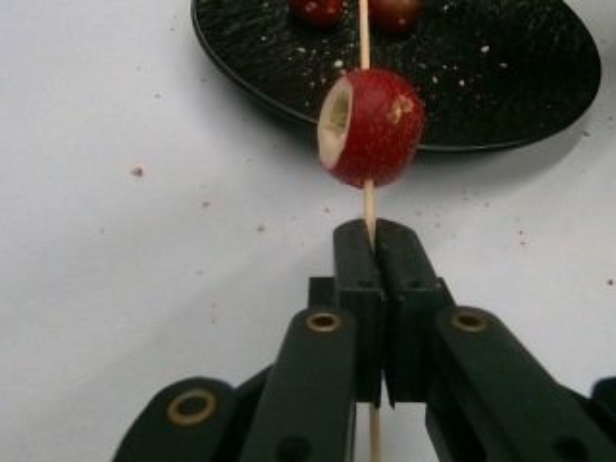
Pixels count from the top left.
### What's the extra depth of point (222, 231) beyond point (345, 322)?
8.6 cm

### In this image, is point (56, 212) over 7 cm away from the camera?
yes

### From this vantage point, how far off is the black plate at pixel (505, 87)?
20.0 cm

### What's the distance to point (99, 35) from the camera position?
22.2 cm

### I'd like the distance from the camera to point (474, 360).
5.9 cm

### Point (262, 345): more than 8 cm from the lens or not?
yes

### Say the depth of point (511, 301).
14.7 cm

